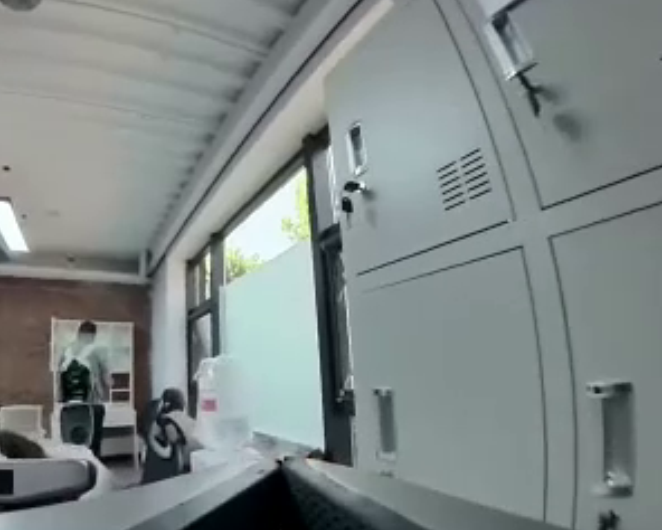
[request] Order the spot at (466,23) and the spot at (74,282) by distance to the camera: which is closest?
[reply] The spot at (466,23).
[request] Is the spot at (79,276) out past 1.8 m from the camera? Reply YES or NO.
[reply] YES.
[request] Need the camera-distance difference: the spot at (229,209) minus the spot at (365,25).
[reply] 1.52 m.
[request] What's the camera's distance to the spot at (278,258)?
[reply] 2.33 m.
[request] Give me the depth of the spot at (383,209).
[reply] 0.52 m.
